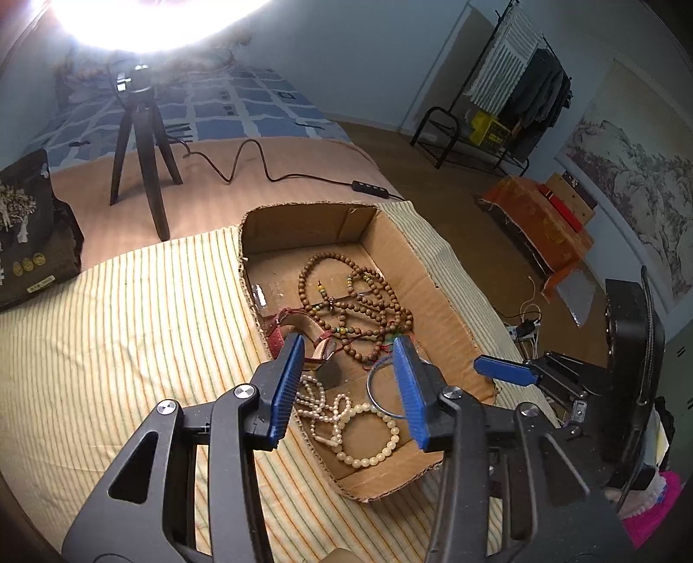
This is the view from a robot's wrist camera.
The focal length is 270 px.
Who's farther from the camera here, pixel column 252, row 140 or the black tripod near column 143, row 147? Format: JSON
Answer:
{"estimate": "pixel column 252, row 140"}
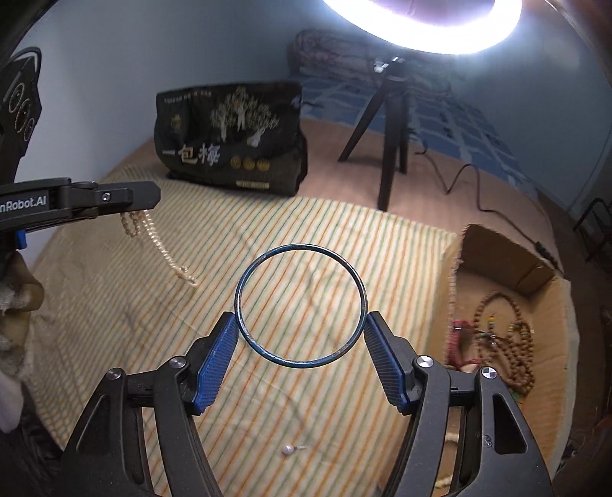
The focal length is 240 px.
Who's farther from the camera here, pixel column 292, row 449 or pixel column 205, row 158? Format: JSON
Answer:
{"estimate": "pixel column 205, row 158"}
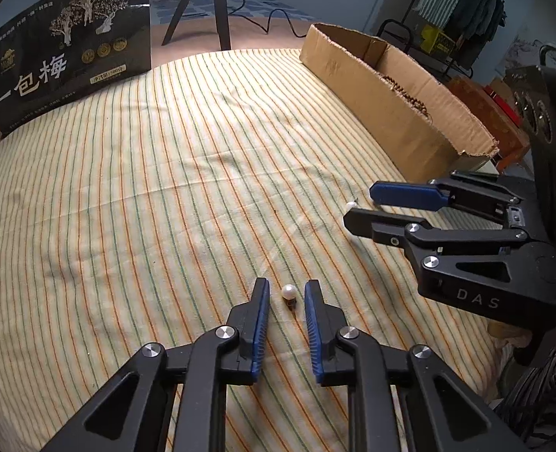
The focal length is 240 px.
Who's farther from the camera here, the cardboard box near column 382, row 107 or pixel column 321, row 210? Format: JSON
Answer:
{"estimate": "cardboard box near column 382, row 107"}
